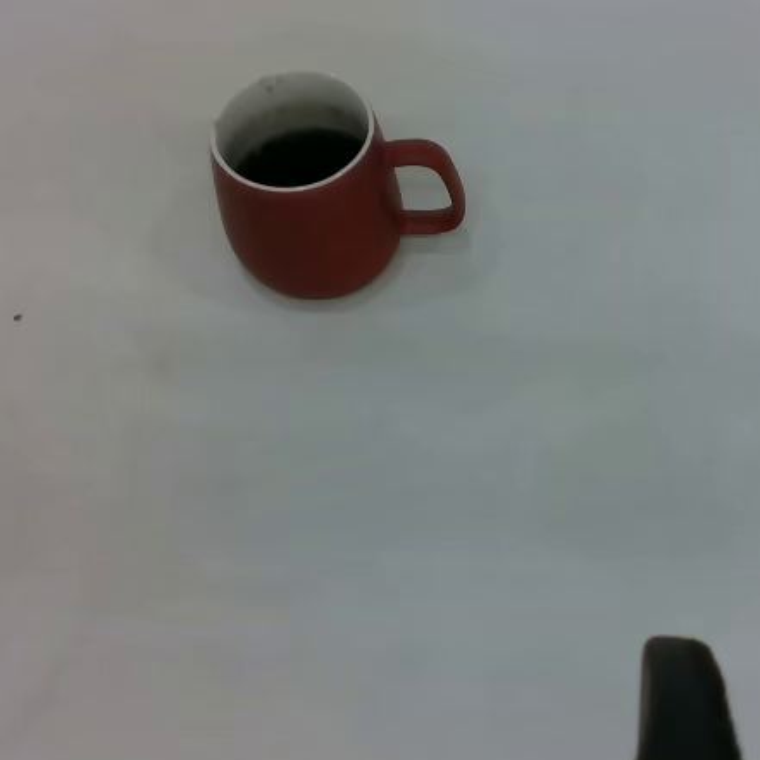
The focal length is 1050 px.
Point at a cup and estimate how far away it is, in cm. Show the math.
Position in the image: (312, 223)
Endpoints: (260, 77), (383, 269)
Span in pixels = √((383 − 260)² + (269 − 77)²) = 228 px
True span ≈ 11.5 cm
Depth = focal length × true span / span in pixels = 1050 × 11.5 / 228 = 53.0 cm
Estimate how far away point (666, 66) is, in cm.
66.6
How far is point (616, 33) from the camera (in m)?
0.679
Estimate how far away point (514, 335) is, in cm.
56.5
